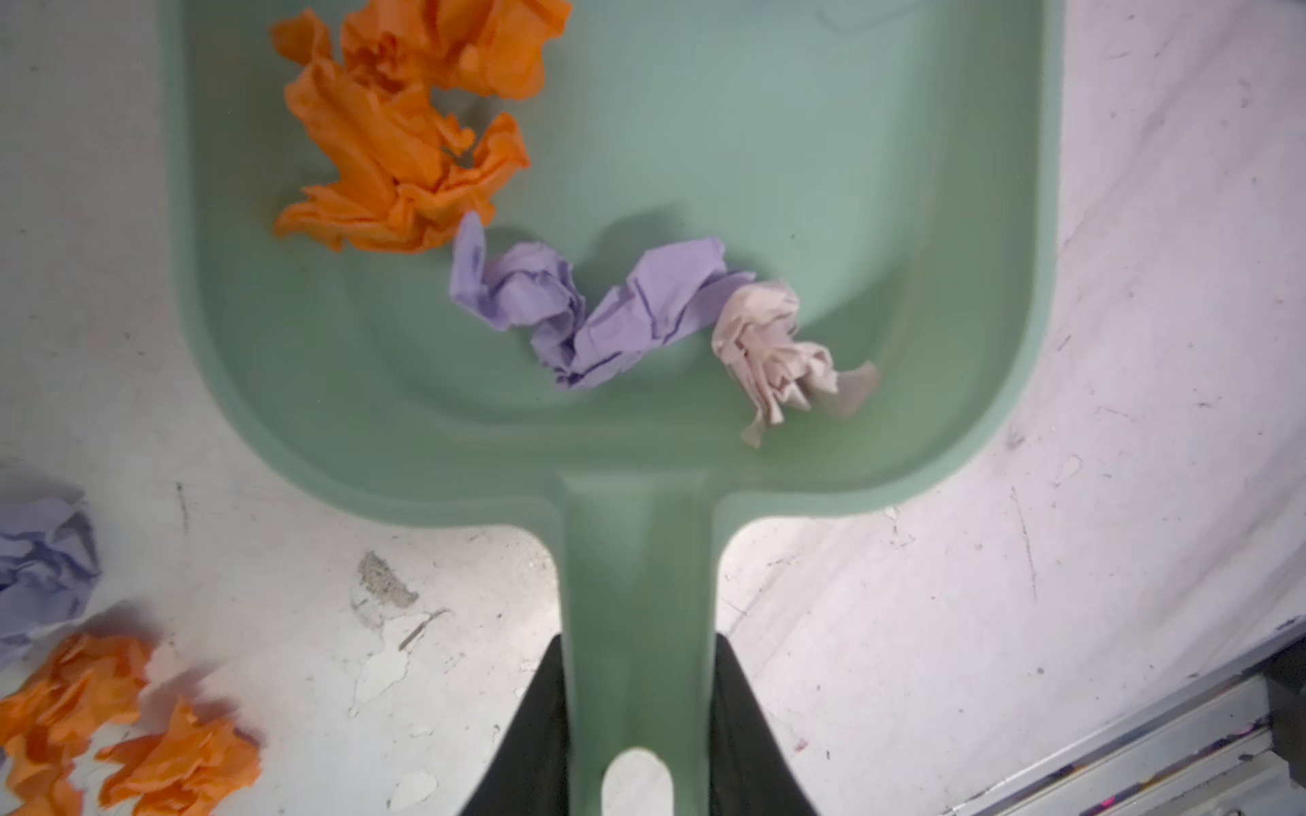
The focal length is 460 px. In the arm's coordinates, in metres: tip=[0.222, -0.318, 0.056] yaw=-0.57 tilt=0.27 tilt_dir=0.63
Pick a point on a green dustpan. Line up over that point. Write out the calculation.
Green dustpan: at (841, 134)
Going straight down, the gripper lands at: (638, 667)
Offset right in the image ≈ 0.047 m
Offset up in the image ≈ 0.100 m
Image right, in the arm's axes = (cos(yaw), sin(yaw)) = (cos(-0.57), sin(-0.57)) = (0.842, -0.540)
Image up, in the arm's axes = (-sin(yaw), cos(yaw)) = (0.540, 0.842)
Move = offset right * image right + offset up * image up = 0.047 * (0.842, -0.540) + 0.100 * (0.540, 0.842) = (0.094, 0.059) m
New position = tip + move = (0.222, -0.318) + (0.094, 0.059) = (0.316, -0.259) m
Length of the move = sqrt(0.094^2 + 0.059^2) = 0.111 m
Lined up already (within 0.02 m)? 0.111 >= 0.02, so no
